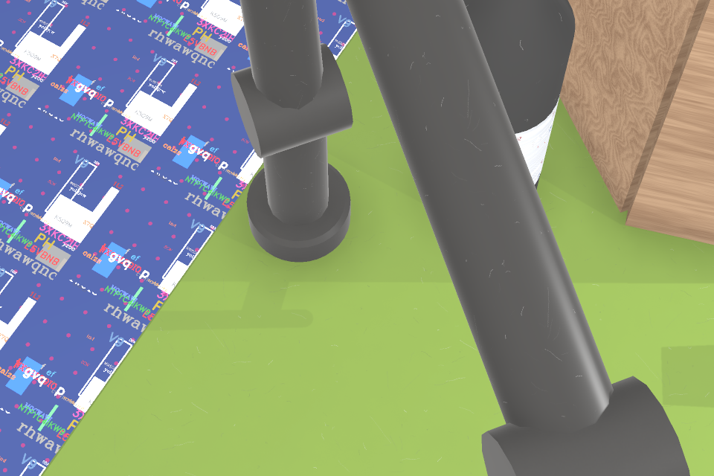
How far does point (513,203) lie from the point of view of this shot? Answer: 24.5in
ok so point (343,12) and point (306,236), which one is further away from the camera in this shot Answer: Point (343,12)
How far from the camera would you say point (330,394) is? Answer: 45.4in
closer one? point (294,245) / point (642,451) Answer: Point (642,451)
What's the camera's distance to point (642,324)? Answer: 46.4in
